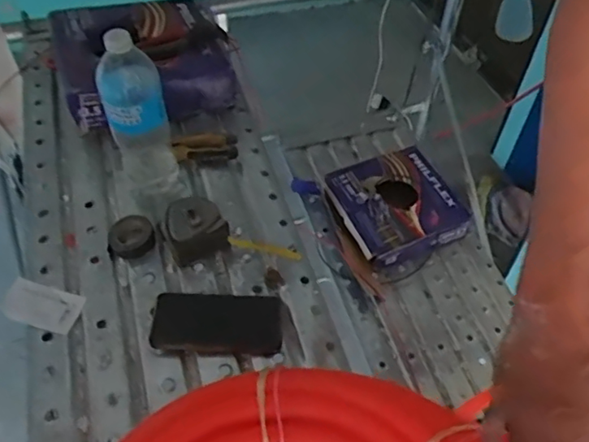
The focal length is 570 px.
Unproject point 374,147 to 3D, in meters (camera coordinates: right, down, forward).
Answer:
(0.223, -0.206, 1.595)

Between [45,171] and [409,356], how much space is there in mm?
771

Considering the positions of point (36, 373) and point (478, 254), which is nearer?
point (36, 373)

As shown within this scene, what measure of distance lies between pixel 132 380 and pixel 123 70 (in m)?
0.384

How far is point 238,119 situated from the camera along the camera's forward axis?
0.964 m

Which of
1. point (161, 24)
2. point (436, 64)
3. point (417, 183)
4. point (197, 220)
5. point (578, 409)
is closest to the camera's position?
point (578, 409)

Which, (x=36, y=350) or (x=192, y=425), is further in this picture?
(x=36, y=350)

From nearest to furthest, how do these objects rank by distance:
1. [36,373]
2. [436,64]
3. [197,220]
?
[36,373], [197,220], [436,64]

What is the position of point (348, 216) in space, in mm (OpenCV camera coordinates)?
(123, -10, 1284)

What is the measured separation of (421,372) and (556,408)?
75.7cm

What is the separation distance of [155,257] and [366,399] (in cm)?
39.7

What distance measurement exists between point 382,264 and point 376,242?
55 millimetres

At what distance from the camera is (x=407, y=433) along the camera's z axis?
18.55 inches

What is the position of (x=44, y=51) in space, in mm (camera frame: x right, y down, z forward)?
(-464, -314, 1055)

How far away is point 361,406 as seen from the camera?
0.487 metres

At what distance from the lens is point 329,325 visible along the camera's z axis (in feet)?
2.386

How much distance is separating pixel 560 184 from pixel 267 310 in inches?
16.48

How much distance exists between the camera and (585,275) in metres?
0.428

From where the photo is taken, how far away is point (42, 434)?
2.086ft

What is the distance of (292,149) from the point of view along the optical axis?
1.500 m

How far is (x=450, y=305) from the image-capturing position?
124.1 cm

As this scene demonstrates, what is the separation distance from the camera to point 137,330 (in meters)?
0.716

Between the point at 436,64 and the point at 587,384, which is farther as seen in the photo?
the point at 436,64
